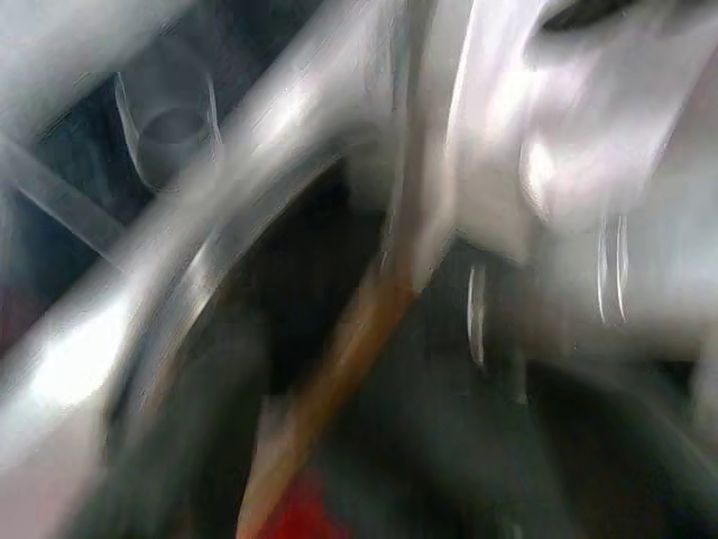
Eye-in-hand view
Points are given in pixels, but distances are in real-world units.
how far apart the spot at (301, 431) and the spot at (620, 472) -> 3.5 inches.
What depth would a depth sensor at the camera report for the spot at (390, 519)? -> 4.8 inches.
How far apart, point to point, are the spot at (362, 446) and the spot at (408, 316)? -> 2.1 inches.
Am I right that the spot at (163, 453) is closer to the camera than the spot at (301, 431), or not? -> Yes.
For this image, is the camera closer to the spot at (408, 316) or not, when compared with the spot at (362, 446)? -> No.
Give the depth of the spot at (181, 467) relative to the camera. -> 2.5 inches.
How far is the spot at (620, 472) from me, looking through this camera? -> 2.8 inches.
